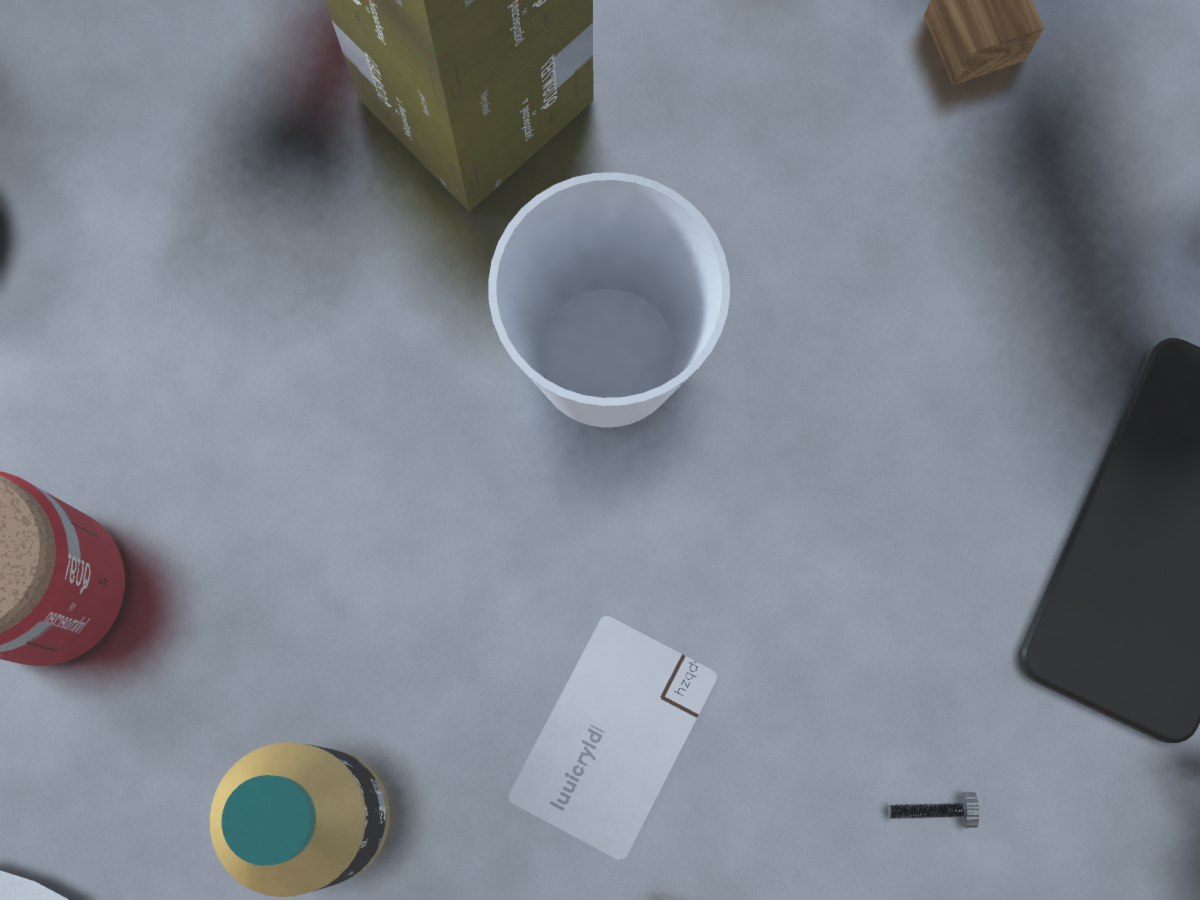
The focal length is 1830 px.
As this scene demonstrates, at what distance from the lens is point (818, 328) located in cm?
78.3

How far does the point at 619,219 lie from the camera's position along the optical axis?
2.350 feet

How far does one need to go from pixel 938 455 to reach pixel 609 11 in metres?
0.244

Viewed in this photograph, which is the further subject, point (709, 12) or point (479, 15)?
point (709, 12)

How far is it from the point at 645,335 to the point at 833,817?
0.215 m

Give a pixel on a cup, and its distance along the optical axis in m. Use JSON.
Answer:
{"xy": [609, 295], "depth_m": 0.781}

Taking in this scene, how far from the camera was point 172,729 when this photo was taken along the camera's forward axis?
750 mm

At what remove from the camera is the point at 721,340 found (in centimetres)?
78.2

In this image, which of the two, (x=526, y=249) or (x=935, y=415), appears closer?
(x=526, y=249)

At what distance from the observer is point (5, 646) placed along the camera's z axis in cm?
67.4

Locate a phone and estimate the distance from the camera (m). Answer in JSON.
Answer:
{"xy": [1134, 566], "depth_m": 0.755}

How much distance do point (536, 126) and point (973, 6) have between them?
0.192 metres

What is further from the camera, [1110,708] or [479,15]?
[1110,708]

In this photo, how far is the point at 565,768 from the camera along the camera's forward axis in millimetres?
747

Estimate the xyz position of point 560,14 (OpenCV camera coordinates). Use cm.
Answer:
(-1.5, -16.4, 68.6)

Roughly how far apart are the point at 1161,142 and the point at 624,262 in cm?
24.6

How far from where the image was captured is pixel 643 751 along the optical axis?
748mm

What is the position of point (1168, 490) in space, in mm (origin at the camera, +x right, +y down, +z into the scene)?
(237, 17, 761)

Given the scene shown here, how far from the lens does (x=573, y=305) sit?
2.560ft
